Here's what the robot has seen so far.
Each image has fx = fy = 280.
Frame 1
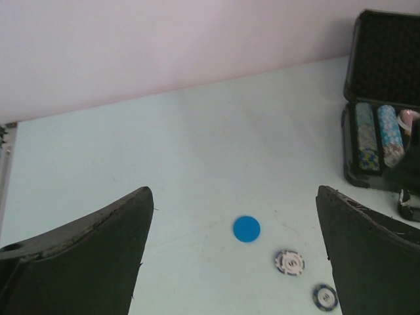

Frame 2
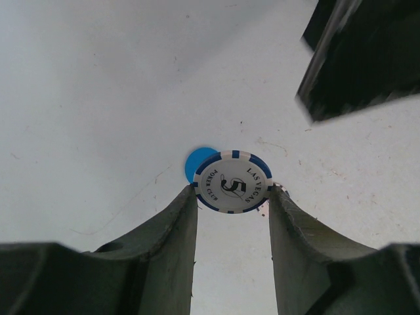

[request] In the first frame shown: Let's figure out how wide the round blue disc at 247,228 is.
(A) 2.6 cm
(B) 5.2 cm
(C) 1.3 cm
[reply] (B)
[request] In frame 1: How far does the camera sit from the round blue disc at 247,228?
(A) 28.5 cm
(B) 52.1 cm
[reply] (B)
